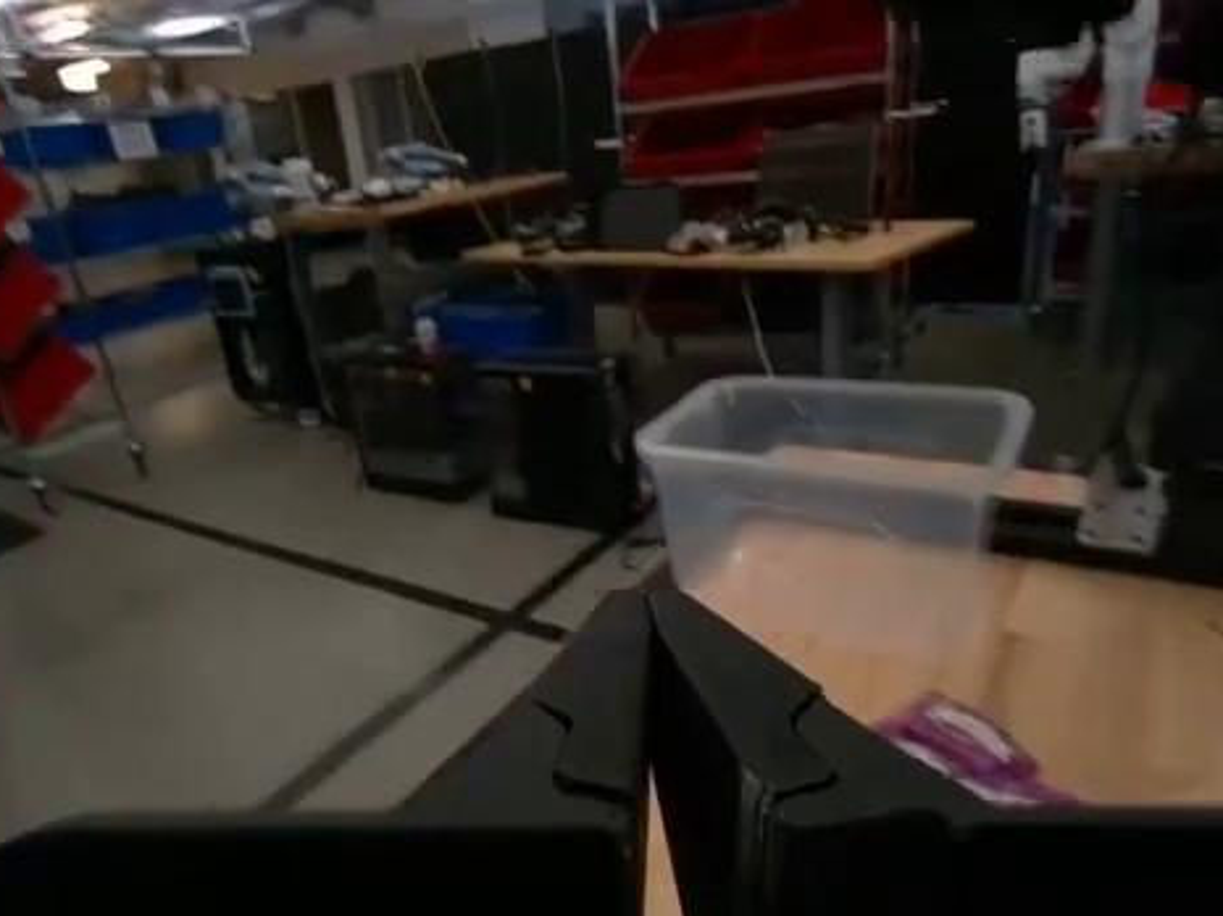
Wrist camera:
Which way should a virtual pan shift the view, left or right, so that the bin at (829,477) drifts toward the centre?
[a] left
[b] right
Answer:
b
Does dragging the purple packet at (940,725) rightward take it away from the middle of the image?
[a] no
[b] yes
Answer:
b
